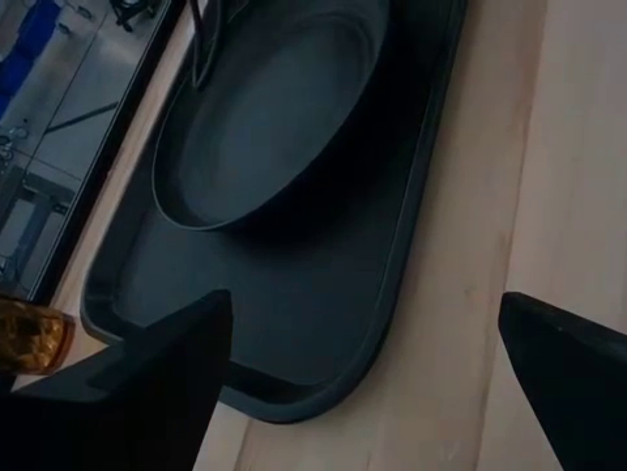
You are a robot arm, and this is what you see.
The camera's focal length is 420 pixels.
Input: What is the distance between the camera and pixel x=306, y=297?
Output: 10.7 in
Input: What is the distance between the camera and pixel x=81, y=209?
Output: 22.3 in
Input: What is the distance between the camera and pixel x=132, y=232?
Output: 17.3 in
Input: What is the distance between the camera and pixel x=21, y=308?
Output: 17.2 in
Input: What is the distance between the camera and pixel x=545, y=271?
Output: 7.9 in
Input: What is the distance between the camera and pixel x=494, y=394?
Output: 7.7 in
